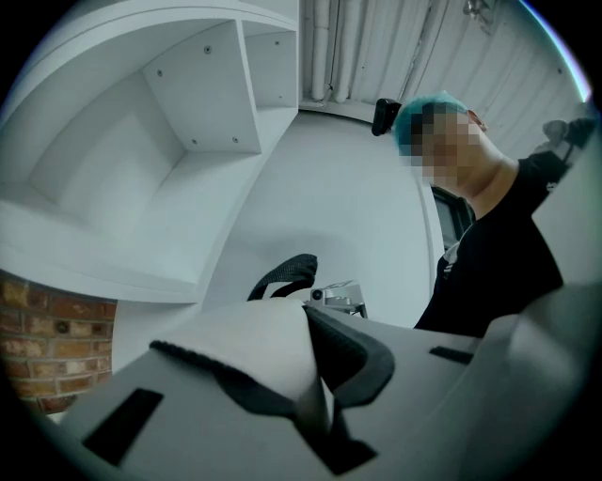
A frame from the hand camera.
Checking: how far is point (359, 240) from my camera right now? -> Point (359, 240) sits 59.7 cm from the camera.
More than 30 cm between the camera and point (378, 295)? Reply YES or NO. -> YES
Between point (250, 140) and point (387, 226), which is at greater depth? -> Of the two, point (250, 140) and point (387, 226), the farther is point (387, 226).
Tell me the distance between point (397, 224) and point (359, 240). -> Point (397, 224) and point (359, 240) sit about 23.9 cm from each other.
closest to cam between point (338, 116) and point (397, 224)? -> Between point (338, 116) and point (397, 224), the lens is nearest to point (397, 224).
